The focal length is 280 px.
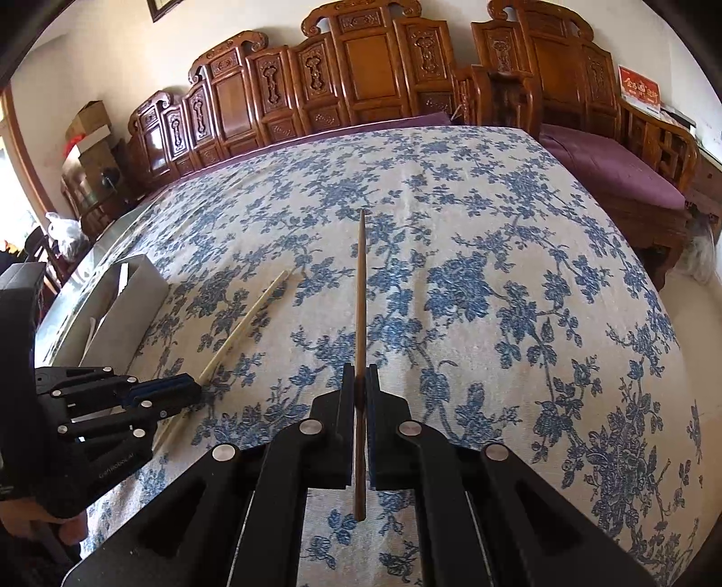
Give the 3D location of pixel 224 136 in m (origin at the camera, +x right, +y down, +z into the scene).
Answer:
(-0.712, -0.891, 1.144)

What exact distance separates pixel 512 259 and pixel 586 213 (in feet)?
0.483

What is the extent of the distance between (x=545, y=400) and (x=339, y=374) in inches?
5.01

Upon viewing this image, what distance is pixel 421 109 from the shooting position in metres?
0.920

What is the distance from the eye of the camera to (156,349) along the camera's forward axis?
22.0 cm

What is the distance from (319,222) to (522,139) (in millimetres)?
419

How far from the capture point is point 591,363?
12.9 cm

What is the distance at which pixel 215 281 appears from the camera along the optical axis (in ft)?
0.860

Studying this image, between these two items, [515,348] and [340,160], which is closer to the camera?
[515,348]

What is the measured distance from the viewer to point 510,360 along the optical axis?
5.86 inches

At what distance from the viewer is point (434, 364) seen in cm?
16.0

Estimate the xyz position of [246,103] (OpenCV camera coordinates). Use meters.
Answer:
(-0.555, -0.991, 1.021)

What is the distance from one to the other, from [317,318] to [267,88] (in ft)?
4.401

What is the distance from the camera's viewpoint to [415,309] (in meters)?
0.189

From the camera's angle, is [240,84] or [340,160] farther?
[240,84]

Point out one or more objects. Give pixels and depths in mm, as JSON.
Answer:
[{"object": "pale chopstick", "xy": [248, 321], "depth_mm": 216}, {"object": "dark chopstick", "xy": [361, 307], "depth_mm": 160}, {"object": "grey-sided utensil tray", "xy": [131, 298], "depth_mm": 221}]

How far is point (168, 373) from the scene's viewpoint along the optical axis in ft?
0.645

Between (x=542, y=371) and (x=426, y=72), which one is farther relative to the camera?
(x=426, y=72)
